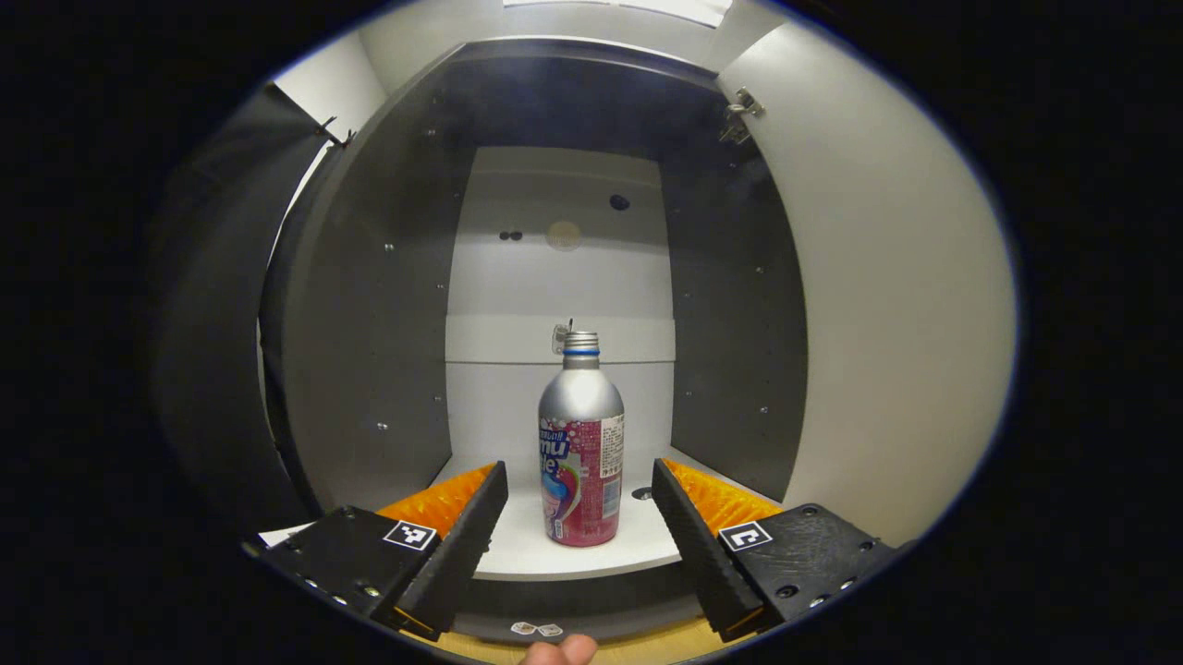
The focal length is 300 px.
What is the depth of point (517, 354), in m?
0.389
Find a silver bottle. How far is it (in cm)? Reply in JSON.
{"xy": [580, 452], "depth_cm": 18.1}
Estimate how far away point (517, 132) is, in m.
0.380
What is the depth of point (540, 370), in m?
0.394
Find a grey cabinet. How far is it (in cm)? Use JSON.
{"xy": [369, 322], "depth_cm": 17.5}
